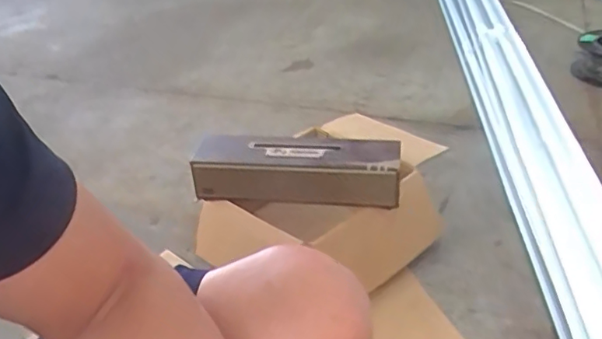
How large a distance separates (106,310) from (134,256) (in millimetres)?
42

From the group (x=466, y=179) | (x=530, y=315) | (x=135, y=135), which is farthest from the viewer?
(x=135, y=135)

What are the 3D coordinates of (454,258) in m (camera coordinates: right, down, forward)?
(0.292, 0.169, 1.057)

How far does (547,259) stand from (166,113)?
53.78 inches

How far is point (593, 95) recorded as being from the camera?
1.797m

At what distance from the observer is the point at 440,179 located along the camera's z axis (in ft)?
4.306

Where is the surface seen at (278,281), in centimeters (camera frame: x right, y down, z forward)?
(-1.6, 8.0, 39.6)

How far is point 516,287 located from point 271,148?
0.530 m

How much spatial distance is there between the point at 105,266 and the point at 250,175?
0.725m

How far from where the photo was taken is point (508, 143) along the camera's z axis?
1.335 m

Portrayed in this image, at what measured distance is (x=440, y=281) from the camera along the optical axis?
103.1 centimetres

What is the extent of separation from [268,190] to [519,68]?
956mm

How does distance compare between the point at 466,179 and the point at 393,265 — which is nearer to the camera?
the point at 393,265

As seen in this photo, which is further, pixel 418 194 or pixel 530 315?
pixel 418 194

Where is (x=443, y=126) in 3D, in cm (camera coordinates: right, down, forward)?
(41.3, -12.5, 160.8)

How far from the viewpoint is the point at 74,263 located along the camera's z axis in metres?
0.315

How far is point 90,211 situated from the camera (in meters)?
0.344

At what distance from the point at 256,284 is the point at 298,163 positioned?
0.657 meters

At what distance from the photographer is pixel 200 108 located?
1.876 meters

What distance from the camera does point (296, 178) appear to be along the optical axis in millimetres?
1034

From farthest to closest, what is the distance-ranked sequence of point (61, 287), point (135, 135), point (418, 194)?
point (135, 135) > point (418, 194) > point (61, 287)

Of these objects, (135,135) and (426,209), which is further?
(135,135)

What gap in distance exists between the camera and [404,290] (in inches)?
40.45
